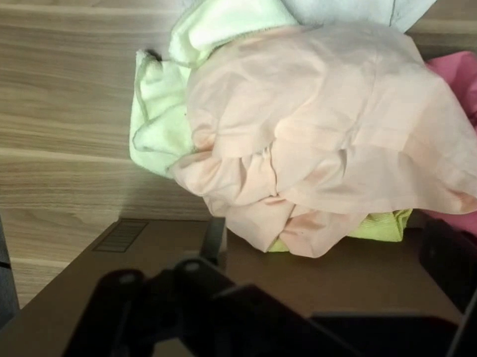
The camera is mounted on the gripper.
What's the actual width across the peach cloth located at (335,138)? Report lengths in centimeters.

26.6

